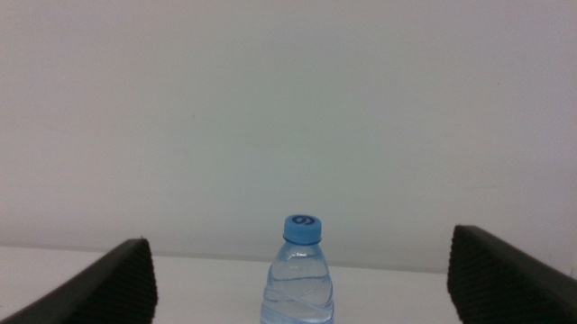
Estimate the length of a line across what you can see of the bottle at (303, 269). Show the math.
Physical size ≈ 4.9 cm
Edges: (270, 269), (327, 269)
Apparent size = 327 - 270 = 57 px
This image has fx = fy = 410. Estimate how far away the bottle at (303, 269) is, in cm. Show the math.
Depth = focal length * physical size / apparent size = 410 * 4.9 / 57 = 35.2 cm
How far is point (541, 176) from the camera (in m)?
0.61
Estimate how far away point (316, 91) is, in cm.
58.5
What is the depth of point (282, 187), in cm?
62.7
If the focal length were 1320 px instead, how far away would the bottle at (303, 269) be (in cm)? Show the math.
Depth = focal length * physical size / apparent size = 1320 * 4.9 / 57 = 113.5 cm
